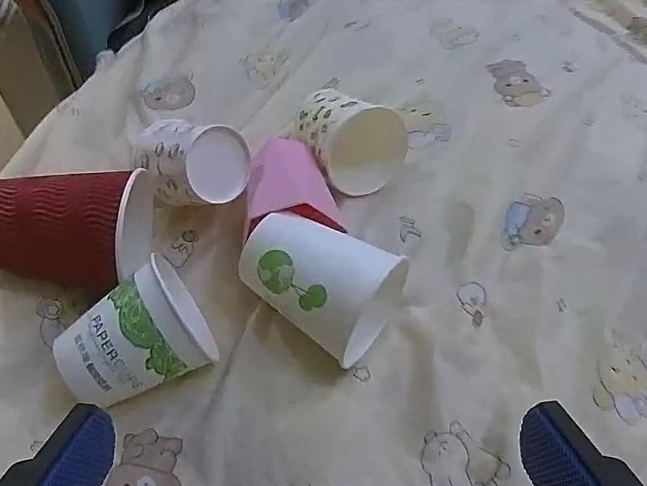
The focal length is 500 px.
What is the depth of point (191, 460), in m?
0.264
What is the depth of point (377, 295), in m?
0.262
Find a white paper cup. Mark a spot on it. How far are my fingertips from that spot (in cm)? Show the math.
Where the fingertips would meet: pixel (320, 403), depth ≈ 12.9 cm
White paper cup: pixel (338, 288), depth ≈ 25.7 cm
Ahead = object depth - fingertip depth = 25.7 - 12.9 = 12.8 cm
Right of the fingertips ≈ 1.0 cm
Down from the fingertips ≈ -2.5 cm
Distance = sqrt(ahead^2 + right^2 + down^2) = sqrt(12.8^2 + 1.0^2 + (-2.5)^2) = 13.1 cm
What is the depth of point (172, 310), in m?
0.253
